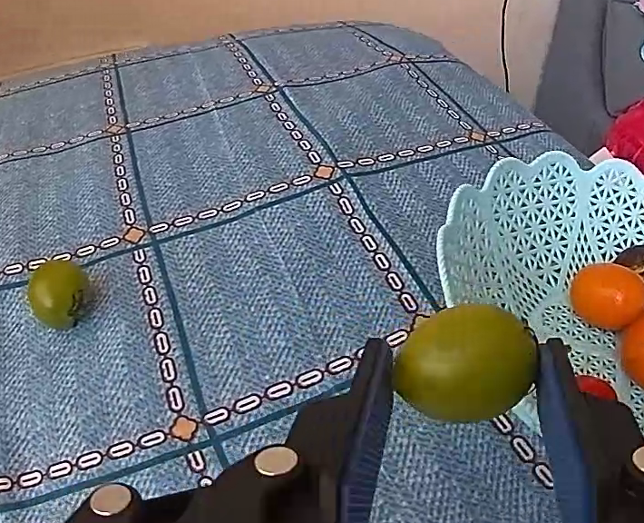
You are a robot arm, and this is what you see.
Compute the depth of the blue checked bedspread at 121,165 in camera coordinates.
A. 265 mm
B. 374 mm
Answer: B
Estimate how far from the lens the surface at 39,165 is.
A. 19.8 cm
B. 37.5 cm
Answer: B
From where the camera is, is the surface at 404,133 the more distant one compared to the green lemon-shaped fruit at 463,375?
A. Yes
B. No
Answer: A
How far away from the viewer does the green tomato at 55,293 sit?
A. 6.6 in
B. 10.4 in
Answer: B
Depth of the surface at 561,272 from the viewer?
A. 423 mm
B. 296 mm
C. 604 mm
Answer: B
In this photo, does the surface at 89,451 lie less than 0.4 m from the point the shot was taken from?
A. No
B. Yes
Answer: B
